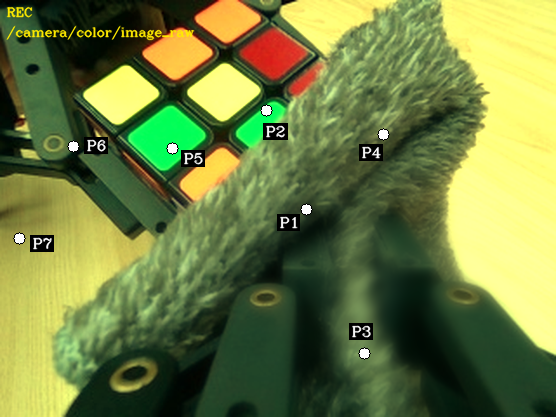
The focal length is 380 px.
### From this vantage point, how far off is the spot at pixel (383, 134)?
8.4 centimeters

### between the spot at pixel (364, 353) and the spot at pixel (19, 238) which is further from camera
the spot at pixel (19, 238)

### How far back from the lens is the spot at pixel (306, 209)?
8.2 centimeters

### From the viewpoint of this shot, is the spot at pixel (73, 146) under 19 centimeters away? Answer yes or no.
yes

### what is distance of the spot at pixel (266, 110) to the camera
11.5 centimeters

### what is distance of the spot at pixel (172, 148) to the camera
10.8 centimeters

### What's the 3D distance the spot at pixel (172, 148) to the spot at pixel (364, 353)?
7.3 centimeters

